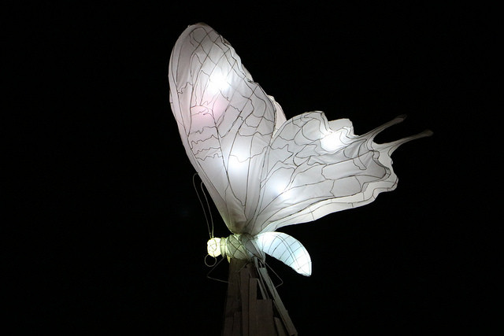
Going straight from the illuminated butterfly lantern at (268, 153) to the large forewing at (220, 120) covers 37 cm.
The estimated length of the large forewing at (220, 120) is 131 cm.
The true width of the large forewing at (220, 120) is 64 cm.
